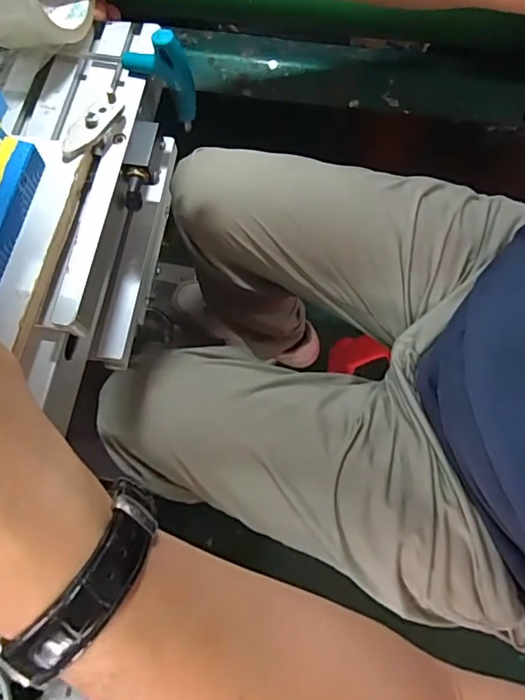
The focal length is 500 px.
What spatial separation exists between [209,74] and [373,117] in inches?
8.64

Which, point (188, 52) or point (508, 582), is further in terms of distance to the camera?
point (188, 52)

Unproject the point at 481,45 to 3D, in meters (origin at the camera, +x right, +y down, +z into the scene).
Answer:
(0.272, -0.380, 0.563)

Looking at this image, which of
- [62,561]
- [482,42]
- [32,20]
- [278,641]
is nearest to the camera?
[62,561]

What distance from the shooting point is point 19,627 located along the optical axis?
0.20 metres

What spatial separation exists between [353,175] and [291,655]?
410 mm

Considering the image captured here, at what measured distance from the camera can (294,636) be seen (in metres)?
0.25

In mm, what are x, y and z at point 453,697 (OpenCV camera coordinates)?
(80, 139, 278)

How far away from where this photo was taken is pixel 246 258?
0.53m

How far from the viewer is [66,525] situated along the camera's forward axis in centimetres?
19.7

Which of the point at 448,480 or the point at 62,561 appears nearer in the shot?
the point at 62,561

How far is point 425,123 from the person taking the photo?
0.60 meters

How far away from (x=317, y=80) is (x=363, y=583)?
529mm

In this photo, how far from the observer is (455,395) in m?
0.47

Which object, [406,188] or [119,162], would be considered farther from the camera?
[406,188]

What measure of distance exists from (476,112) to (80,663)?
2.107 feet

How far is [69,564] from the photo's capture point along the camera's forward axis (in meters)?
0.20

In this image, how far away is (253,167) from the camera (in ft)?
1.64

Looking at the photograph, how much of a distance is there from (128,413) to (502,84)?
568 mm

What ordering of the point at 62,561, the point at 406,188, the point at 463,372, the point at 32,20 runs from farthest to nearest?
the point at 406,188 > the point at 463,372 > the point at 32,20 > the point at 62,561

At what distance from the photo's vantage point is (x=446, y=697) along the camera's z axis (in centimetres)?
27.5

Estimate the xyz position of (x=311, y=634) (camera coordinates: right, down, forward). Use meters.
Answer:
(0.018, 0.110, 0.258)

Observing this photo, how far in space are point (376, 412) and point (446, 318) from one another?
11.7 centimetres
